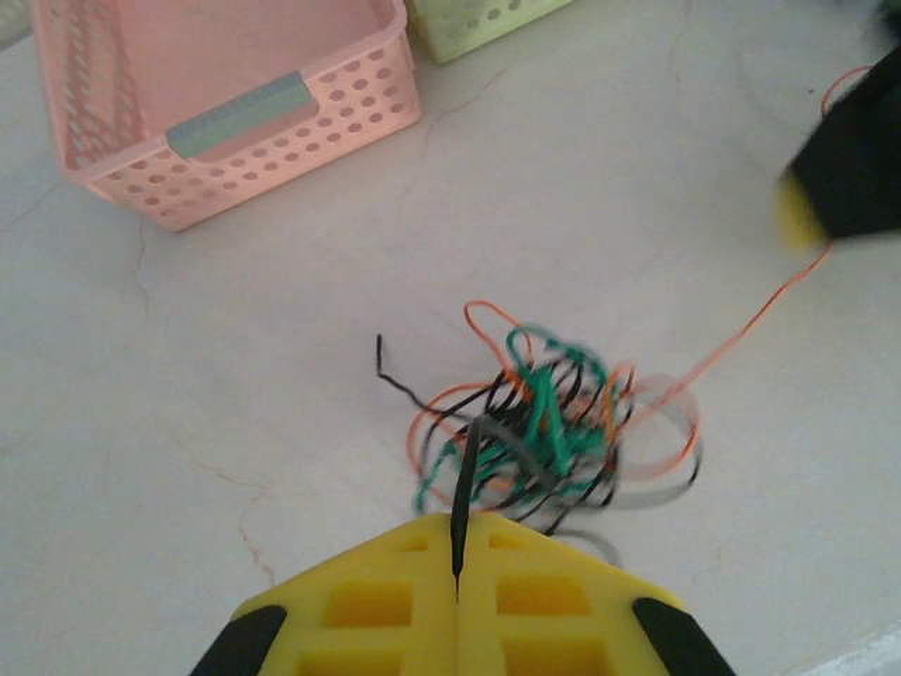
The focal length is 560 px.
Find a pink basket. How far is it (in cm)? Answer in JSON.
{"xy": [320, 71], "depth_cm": 28.7}
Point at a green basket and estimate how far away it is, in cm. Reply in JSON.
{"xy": [455, 27], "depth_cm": 34.7}
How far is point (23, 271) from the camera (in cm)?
39.1
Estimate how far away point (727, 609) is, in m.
0.253
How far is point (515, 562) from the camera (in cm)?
7.4
